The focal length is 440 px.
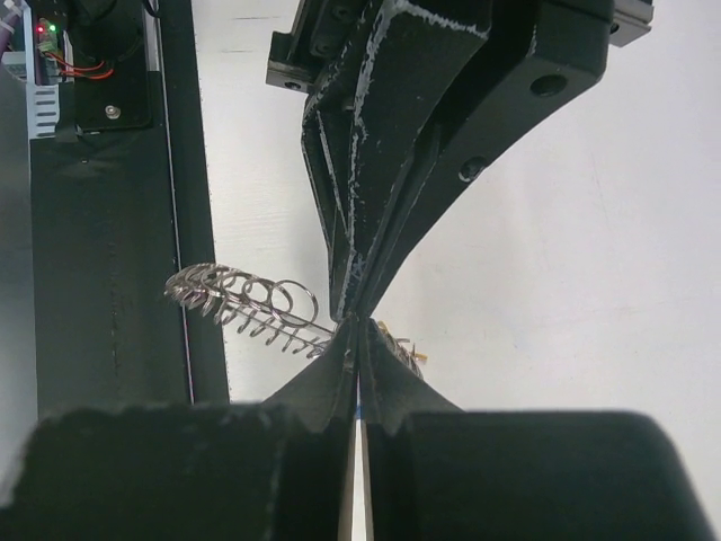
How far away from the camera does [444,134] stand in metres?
0.122

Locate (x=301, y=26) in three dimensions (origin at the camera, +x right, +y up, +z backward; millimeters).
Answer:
(-20, 81, -142)

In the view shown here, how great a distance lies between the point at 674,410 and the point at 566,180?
0.941ft

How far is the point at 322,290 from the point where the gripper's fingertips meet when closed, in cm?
30.3

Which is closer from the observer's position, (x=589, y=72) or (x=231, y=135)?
(x=589, y=72)

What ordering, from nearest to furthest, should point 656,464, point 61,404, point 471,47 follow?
point 656,464 < point 471,47 < point 61,404

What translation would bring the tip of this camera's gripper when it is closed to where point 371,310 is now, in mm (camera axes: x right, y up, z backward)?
(5, 4, -23)

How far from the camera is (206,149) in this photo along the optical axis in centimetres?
45.4

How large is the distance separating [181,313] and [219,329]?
3.8cm

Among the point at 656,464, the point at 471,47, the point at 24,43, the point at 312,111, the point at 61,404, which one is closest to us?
the point at 656,464

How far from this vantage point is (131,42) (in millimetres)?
443

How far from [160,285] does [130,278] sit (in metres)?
0.029

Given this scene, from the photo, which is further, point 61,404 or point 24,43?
point 24,43

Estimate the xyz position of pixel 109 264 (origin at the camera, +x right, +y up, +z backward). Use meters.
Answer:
(-0.242, 0.012, -0.418)

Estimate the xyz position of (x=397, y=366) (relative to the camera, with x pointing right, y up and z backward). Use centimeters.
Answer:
(0.8, -2.0, -9.9)

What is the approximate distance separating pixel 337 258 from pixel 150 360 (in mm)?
319

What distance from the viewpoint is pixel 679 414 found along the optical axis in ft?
1.605

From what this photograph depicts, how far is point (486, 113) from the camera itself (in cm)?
11.2

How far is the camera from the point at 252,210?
0.452 meters

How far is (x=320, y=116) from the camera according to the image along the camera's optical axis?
0.154 metres

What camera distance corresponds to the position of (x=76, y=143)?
431 millimetres

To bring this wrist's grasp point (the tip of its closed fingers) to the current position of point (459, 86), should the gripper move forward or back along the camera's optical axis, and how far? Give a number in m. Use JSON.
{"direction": "back", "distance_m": 0.036}

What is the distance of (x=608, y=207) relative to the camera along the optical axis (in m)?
0.518

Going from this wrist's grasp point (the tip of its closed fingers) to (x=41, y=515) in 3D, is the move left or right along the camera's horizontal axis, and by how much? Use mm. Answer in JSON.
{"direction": "left", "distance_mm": 20}

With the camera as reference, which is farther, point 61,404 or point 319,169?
point 61,404

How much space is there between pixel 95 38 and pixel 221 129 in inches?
5.51

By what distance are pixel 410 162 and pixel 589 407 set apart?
0.451 metres
